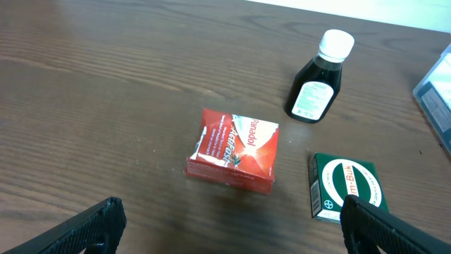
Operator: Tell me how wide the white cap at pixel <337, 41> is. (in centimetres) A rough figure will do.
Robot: 3 cm
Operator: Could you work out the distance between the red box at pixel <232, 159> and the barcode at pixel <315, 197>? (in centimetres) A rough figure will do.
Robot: 9 cm
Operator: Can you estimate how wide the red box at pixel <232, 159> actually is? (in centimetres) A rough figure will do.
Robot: 8 cm
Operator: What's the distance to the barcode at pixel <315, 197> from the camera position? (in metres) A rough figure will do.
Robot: 0.22 m
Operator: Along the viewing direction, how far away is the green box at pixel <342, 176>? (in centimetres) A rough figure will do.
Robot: 22 cm
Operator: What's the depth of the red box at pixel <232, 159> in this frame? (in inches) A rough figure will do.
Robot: 9 in
